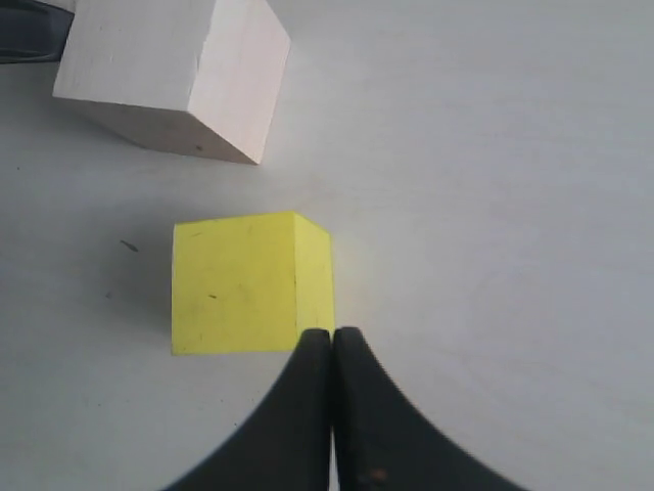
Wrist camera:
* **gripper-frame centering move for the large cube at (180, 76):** Left: 6.5 cm, then up: 5.7 cm
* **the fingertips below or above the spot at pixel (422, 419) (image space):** Above
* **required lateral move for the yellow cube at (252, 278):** Left
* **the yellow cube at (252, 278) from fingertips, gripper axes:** Left: 3.2 cm, then down: 2.4 cm, then forward: 9.6 cm
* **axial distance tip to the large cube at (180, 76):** 13.4 cm
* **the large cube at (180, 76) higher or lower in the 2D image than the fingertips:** Higher
